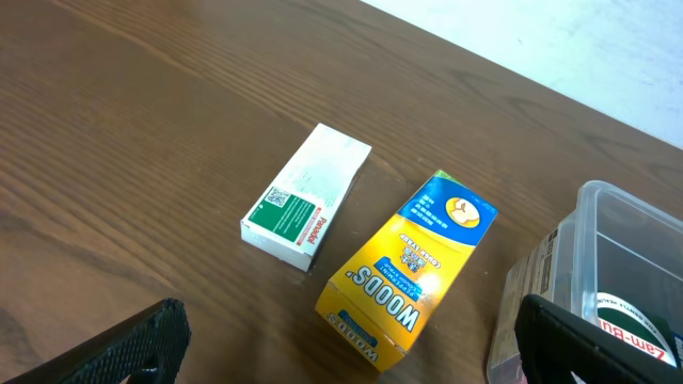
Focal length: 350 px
Where along the depth axis is the container at (x=593, y=260), counting from the camera?
[A] 36.0cm
[B] 8.4cm
[C] 17.4cm
Answer: C
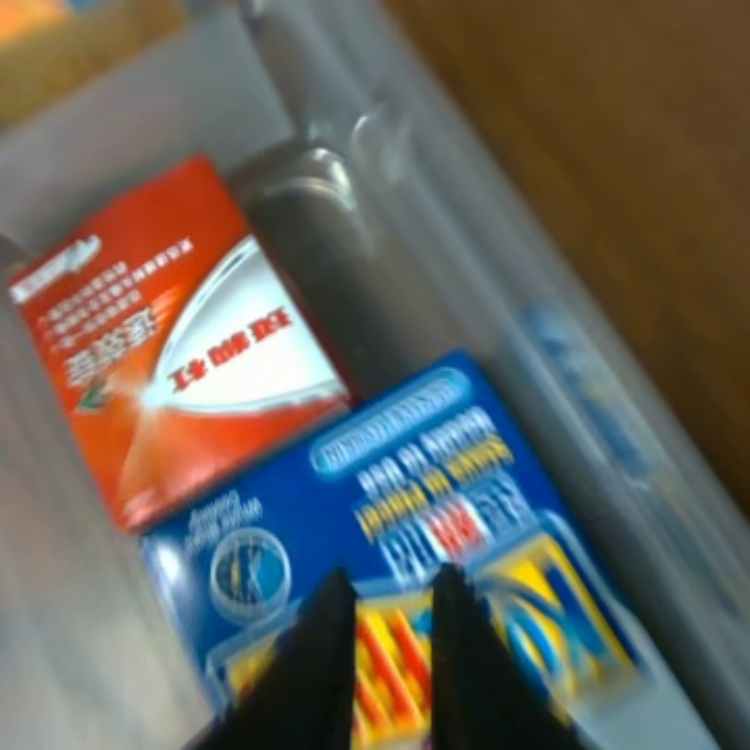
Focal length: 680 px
Where along the depth axis is the blue pack, counting from the camera?
[A] 51.4cm
[B] 16.7cm
[C] 29.3cm
Answer: B
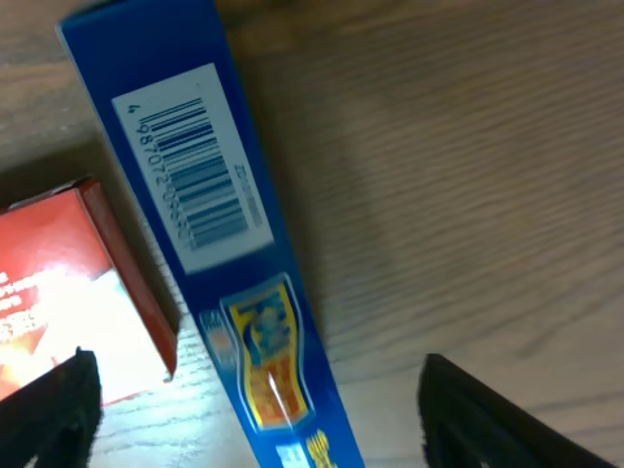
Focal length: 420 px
Where along the depth axis is the blue box at (x=146, y=44), counting from the camera?
[A] 9.3cm
[B] 6.3cm
[C] 13.8cm
Answer: C
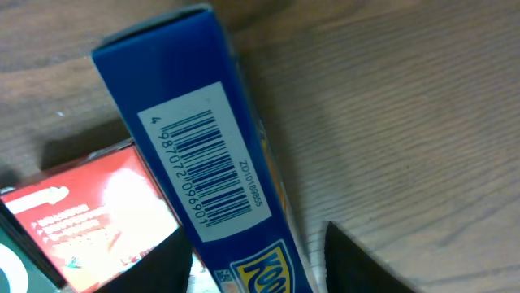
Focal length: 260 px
Where along the depth axis is the blue box at (x=165, y=62), counting from the camera?
[A] 3.0cm
[B] 1.0cm
[C] 1.8cm
[D] 5.2cm
Answer: D
